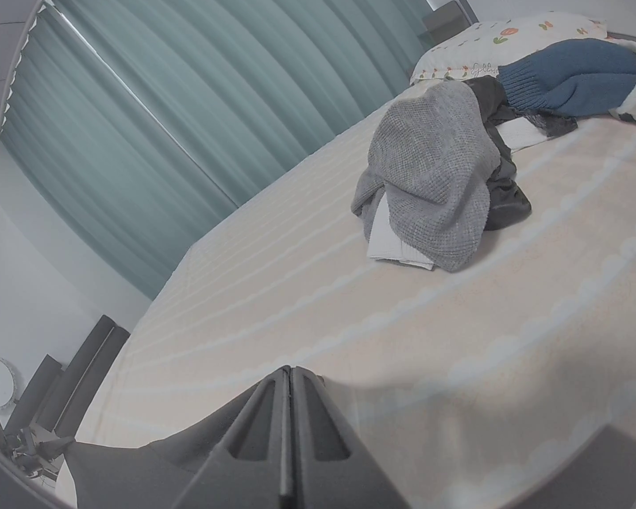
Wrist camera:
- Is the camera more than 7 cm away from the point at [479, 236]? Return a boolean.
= true
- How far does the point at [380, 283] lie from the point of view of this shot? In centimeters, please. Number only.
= 24.7
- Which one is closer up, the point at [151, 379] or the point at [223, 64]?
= point at [151, 379]
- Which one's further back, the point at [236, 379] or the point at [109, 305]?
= point at [109, 305]
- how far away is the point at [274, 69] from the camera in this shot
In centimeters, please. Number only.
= 102.6
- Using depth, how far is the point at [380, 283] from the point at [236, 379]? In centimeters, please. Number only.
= 21.5
